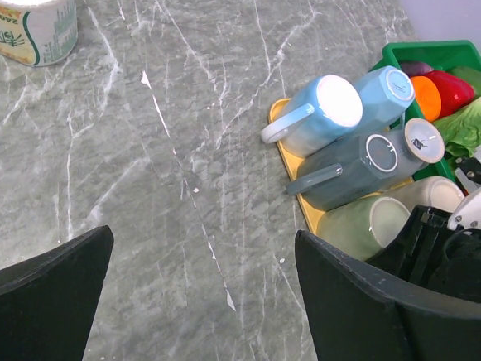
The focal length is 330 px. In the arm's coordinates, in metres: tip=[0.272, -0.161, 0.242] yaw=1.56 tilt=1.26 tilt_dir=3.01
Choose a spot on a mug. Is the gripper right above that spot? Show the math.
Mug: at (325, 110)
Spot straight below the gripper: (137, 281)
Offset right in the image: about 0.190 m
Offset up in the image: about 0.200 m
Image right, in the arm's axes = (cos(yaw), sin(yaw)) = (cos(1.56), sin(1.56)) = (0.011, 1.000)
Image up, in the arm's axes = (-sin(yaw), cos(yaw)) = (-1.000, 0.011)
Move = offset right * image right + offset up * image up = 0.190 * (0.011, 1.000) + 0.200 * (-1.000, 0.011) = (-0.198, 0.192) m
Goal = tip + move = (0.272, -0.161) + (-0.198, 0.192) = (0.074, 0.031) m
Length of the move = sqrt((-0.198)^2 + 0.192^2) = 0.276 m
Lined up (within 0.02 m)? 0.276 >= 0.02, so no
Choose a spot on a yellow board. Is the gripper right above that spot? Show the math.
Yellow board: at (312, 215)
Spot straight below the gripper: (137, 281)
Offset right in the image: about 0.228 m
Offset up in the image: about 0.098 m
Image right, in the arm's axes = (cos(yaw), sin(yaw)) = (cos(1.56), sin(1.56)) = (0.011, 1.000)
Image up, in the arm's axes = (-sin(yaw), cos(yaw)) = (-1.000, 0.011)
Move = offset right * image right + offset up * image up = 0.228 * (0.011, 1.000) + 0.098 * (-1.000, 0.011) = (-0.095, 0.229) m
Goal = tip + move = (0.272, -0.161) + (-0.095, 0.229) = (0.177, 0.068) m
Length of the move = sqrt((-0.095)^2 + 0.229^2) = 0.248 m
Lined up (within 0.02 m)? 0.248 >= 0.02, so no
